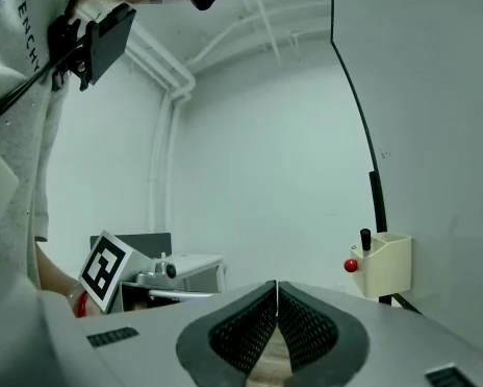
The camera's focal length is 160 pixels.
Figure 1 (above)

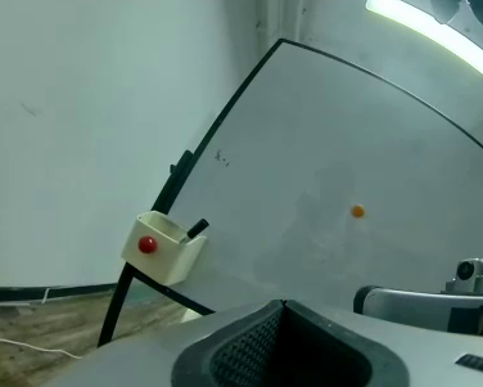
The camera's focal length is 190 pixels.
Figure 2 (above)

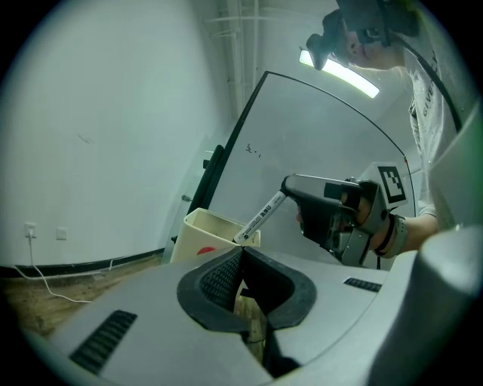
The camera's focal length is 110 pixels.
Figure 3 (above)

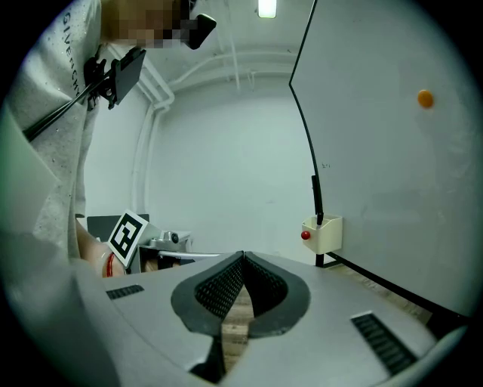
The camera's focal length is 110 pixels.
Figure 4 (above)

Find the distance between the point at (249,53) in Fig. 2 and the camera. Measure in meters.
About 2.35m.

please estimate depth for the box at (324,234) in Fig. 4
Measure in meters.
0.30m or so.

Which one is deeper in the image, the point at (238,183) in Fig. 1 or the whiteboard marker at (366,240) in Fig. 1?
That's the point at (238,183) in Fig. 1.

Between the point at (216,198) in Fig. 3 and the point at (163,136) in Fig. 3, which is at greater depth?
The point at (163,136) in Fig. 3, by depth.

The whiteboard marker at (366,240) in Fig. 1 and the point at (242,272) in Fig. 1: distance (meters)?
Roughly 1.63m in a straight line.

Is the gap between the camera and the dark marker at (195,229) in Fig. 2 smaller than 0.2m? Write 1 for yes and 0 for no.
0

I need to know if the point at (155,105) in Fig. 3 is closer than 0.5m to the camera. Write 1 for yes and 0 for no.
0

